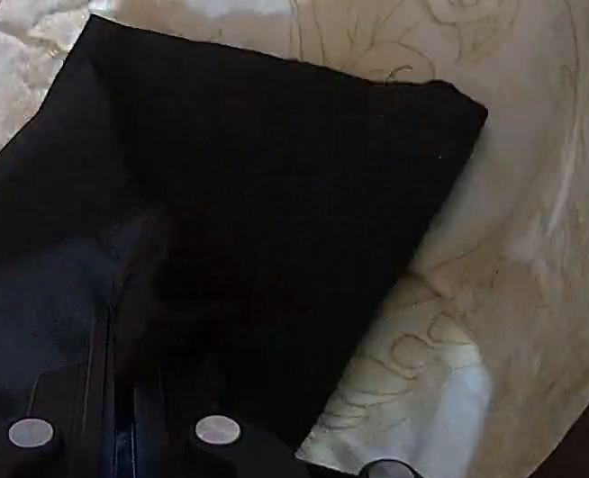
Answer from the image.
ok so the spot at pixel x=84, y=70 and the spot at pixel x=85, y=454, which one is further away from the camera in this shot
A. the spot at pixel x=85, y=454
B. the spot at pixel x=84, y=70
B
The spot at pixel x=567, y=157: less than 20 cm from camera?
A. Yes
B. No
A
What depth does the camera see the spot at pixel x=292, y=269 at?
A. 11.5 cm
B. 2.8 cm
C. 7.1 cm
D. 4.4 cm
A
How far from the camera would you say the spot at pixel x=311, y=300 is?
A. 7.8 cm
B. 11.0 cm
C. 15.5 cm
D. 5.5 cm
B
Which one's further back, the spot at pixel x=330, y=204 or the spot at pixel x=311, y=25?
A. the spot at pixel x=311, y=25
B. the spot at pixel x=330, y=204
A
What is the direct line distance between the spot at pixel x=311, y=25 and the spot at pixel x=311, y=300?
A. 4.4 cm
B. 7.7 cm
B
